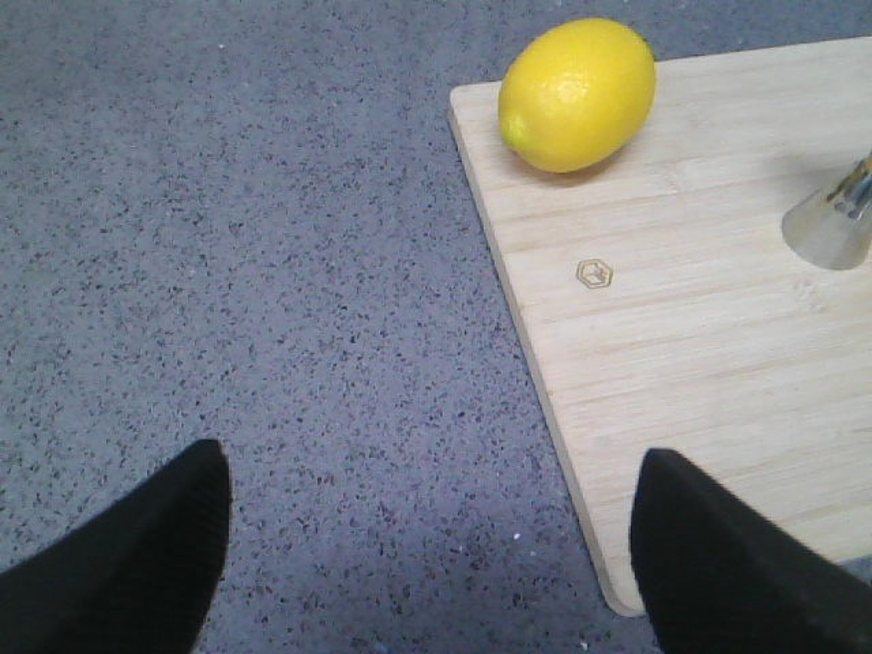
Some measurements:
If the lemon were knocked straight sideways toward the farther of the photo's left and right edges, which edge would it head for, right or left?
left

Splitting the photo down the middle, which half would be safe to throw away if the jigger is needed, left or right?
left

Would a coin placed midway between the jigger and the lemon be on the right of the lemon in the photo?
yes

